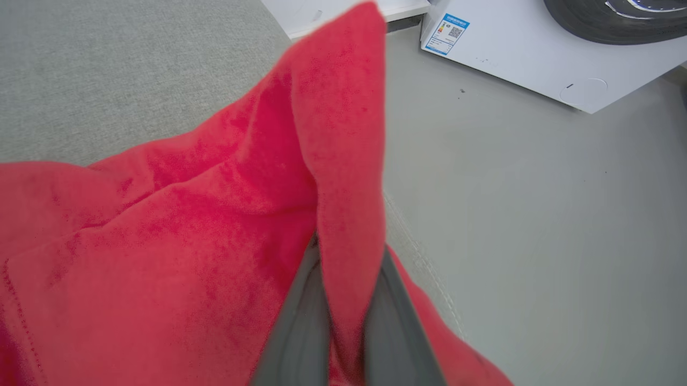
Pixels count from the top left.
From the lens, the surface at (x=115, y=93) is about 6.6 inches away.
Of the surface at (x=159, y=20) and the surface at (x=83, y=70), the lower depth value goes to the surface at (x=83, y=70).
The Euclidean distance from the surface at (x=228, y=93) to the surface at (x=159, y=20) measures 3.6 inches.
The surface at (x=270, y=44) sits 9.1 inches from the camera.
The image puts the surface at (x=147, y=42) at a depth of 7.6 inches.
The Euclidean distance from the surface at (x=270, y=44) to the surface at (x=147, y=42) measures 3.7 inches.
In camera coordinates, the surface at (x=228, y=93) has a depth of 7.6 inches.
From where the picture was taken, the surface at (x=122, y=23) is about 7.6 inches away.
